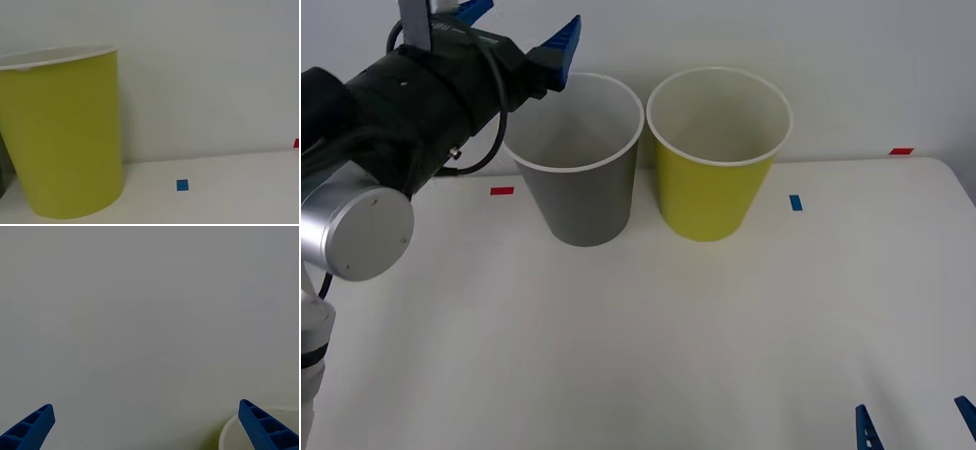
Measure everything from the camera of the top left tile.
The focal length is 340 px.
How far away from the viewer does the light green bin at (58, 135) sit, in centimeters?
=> It's roughly 46.4 centimeters from the lens.
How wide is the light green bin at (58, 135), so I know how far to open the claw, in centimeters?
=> Around 17.5 centimeters, I'd say.
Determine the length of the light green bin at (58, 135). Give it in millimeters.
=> around 282 millimeters
